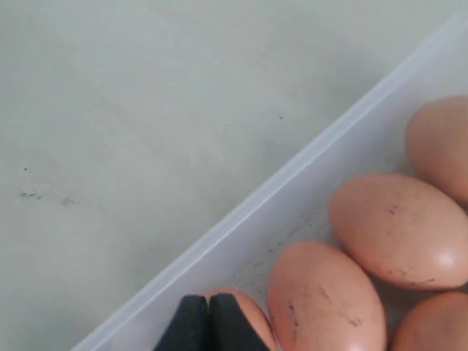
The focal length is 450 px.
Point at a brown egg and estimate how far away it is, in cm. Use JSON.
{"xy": [396, 224], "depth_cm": 16.4}
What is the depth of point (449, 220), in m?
0.162
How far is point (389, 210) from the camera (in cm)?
16.6
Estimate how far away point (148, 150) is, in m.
0.258
